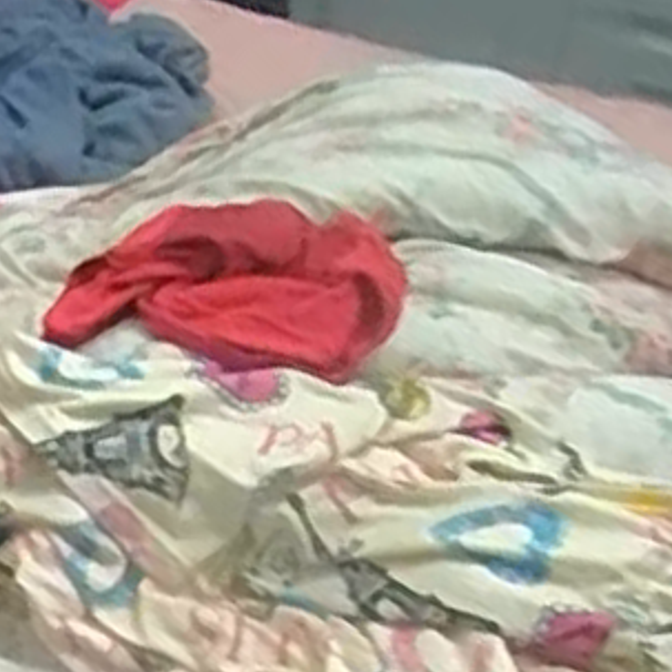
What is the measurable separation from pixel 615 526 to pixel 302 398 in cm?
14.1

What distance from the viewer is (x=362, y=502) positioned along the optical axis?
63.3 centimetres

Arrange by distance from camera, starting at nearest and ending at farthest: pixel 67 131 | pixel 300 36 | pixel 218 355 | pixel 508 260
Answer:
pixel 218 355
pixel 508 260
pixel 67 131
pixel 300 36

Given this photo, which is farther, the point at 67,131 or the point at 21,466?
the point at 67,131

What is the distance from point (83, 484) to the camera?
2.041ft

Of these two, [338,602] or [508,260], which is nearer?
[338,602]

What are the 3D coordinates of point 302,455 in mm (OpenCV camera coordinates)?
(-14, 50, 637)

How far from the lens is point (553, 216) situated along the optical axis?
0.846 m

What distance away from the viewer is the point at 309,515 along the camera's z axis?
25.05 inches

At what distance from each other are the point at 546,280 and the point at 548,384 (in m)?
0.094

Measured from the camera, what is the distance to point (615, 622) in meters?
0.594

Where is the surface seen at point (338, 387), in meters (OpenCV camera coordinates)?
(0.001, 0.022, 0.668)

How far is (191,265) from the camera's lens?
0.704 meters

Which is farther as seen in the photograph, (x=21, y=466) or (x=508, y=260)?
(x=508, y=260)

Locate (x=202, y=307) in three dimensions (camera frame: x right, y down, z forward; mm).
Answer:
(-61, -13, 685)

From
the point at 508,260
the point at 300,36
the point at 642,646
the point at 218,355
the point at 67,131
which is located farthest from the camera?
the point at 300,36

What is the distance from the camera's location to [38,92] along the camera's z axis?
1.039 meters

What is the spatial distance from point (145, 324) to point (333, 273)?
3.62 inches

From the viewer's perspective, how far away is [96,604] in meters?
0.612

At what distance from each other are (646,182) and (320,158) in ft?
0.620

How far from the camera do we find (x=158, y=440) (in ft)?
2.077

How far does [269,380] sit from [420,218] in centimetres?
19.8

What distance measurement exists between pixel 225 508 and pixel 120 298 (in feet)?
0.424
